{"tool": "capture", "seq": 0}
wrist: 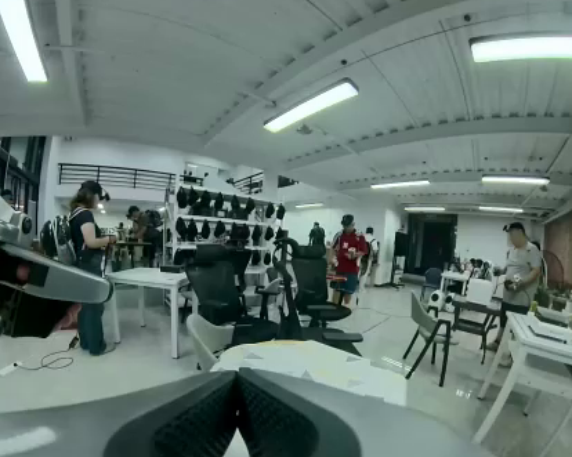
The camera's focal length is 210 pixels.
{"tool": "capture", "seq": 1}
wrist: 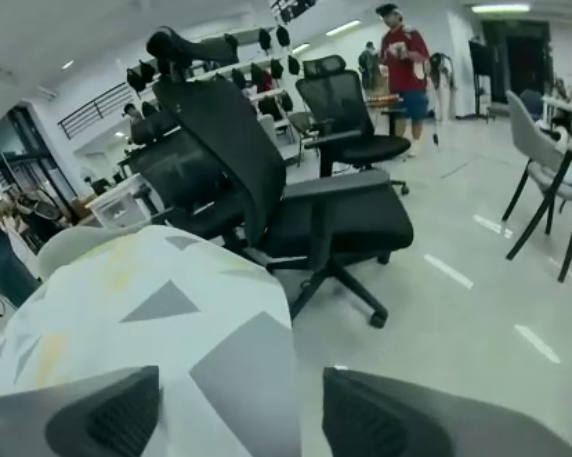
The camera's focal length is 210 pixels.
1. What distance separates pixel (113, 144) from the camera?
5.88 meters
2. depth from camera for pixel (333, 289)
1.01 meters
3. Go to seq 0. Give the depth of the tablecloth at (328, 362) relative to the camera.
0.67 meters
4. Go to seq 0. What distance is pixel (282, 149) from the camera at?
3.83 meters
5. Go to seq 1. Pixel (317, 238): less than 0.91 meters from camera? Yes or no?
yes
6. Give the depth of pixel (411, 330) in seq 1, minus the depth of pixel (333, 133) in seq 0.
-2.40 meters
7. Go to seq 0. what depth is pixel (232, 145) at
3.63 meters
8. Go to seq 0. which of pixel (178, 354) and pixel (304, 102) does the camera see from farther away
pixel (304, 102)
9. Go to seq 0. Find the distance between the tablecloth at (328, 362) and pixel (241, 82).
2.57 meters
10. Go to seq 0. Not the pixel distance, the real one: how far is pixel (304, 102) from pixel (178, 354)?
2.69 meters
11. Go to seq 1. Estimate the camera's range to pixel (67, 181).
4.04 meters
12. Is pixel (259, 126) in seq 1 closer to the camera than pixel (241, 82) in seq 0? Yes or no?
yes
